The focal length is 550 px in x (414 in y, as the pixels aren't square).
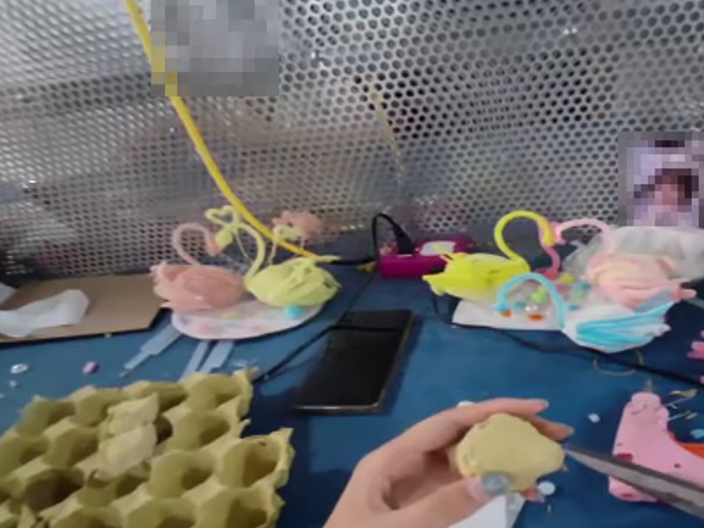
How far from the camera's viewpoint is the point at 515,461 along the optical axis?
0.205 metres

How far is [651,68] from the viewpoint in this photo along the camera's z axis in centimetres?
49.0

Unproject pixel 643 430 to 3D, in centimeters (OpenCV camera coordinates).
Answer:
(18.8, 14.1, 31.1)

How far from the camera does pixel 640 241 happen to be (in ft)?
1.719

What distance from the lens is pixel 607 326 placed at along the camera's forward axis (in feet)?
1.283

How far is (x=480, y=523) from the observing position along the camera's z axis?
0.941ft

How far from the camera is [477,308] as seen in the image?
51.0 cm

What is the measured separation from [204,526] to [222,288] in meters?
0.343

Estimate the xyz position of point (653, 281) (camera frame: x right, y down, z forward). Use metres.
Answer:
(0.255, 0.014, 0.436)

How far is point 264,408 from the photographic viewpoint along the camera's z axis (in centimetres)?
47.5

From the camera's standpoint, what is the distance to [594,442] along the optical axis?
338 mm

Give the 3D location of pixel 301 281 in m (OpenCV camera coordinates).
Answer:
(-0.046, 0.027, 0.579)

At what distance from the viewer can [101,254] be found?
0.800 meters
